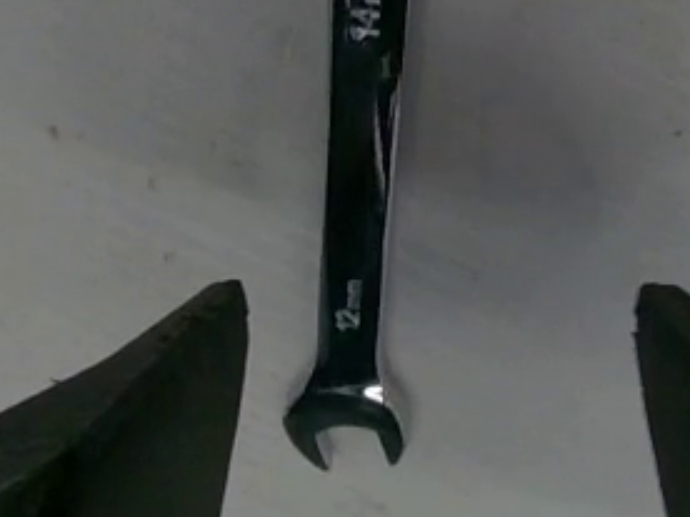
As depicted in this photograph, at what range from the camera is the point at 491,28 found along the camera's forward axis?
14.3cm

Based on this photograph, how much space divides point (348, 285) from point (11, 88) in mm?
64

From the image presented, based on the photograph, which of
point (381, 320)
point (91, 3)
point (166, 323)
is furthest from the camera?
point (381, 320)

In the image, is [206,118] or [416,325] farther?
[416,325]

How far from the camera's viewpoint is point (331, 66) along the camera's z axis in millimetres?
149

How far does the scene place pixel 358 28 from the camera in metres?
0.14

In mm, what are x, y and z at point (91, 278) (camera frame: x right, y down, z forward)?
(-46, 3, 185)

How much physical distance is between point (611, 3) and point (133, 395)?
0.09 meters

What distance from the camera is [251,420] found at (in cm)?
20.4

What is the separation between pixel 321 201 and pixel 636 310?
5.8 centimetres

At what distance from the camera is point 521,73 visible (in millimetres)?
147

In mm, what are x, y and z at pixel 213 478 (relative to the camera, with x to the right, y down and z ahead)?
(-17, 28, 134)

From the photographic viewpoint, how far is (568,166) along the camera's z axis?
15.6 cm

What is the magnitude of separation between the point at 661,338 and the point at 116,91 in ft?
0.30

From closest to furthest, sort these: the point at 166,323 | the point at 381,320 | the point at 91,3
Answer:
the point at 166,323 → the point at 91,3 → the point at 381,320

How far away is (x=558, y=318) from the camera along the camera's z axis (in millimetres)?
177

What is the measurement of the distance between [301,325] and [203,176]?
3.5 cm

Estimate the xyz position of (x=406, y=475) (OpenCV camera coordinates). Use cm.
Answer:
(1.3, 4.4, 20.8)

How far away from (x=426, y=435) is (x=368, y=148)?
0.227 ft

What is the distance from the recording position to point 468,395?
191mm

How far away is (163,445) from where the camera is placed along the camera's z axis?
11.2 cm

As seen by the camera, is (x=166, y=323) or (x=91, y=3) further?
(x=91, y=3)

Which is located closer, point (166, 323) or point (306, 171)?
point (166, 323)
